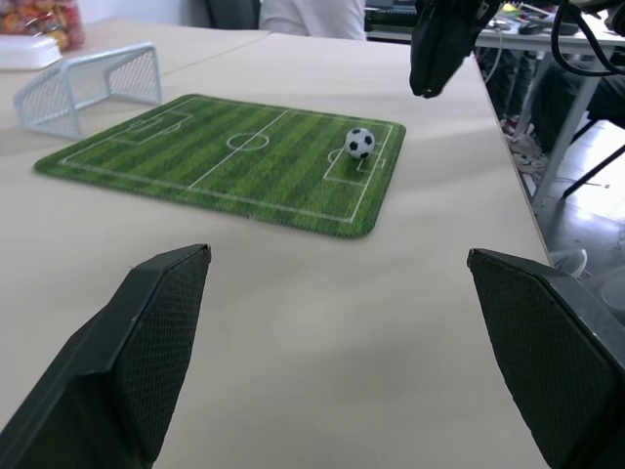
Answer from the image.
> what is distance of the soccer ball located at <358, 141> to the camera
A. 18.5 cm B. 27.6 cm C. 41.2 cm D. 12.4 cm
B
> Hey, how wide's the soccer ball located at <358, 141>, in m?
0.021 m.
